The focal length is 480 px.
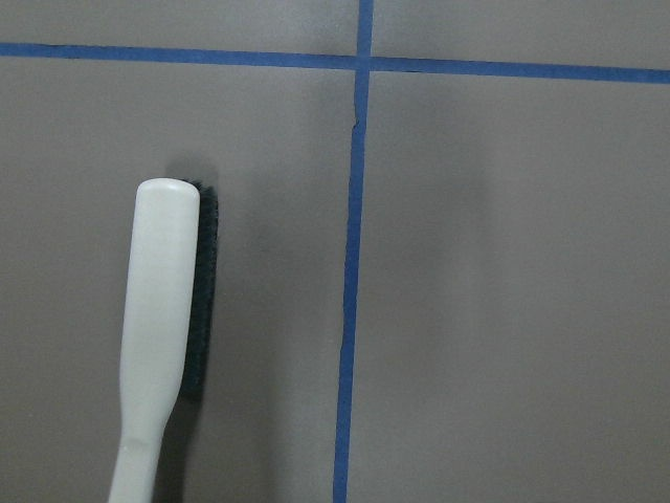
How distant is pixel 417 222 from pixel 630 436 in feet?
0.709

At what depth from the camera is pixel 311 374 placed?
34.9 centimetres

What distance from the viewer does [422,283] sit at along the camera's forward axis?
13.74 inches

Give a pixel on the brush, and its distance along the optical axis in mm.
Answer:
(158, 347), 300 mm

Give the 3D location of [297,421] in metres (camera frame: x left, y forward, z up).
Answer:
(0.028, 0.349, -0.124)

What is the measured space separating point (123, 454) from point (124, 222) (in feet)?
0.519

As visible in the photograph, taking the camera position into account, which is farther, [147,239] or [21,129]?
[21,129]

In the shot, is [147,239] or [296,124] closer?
[147,239]

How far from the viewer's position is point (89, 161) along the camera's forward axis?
0.355m

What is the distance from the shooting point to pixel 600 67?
349mm

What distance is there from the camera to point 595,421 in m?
0.346

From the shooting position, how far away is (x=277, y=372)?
350mm

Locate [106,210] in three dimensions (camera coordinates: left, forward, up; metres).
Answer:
(0.169, 0.355, 0.029)

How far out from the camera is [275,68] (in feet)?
1.159

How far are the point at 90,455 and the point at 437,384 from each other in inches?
10.10

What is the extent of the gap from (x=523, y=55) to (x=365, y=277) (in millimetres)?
197

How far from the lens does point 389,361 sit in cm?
34.9
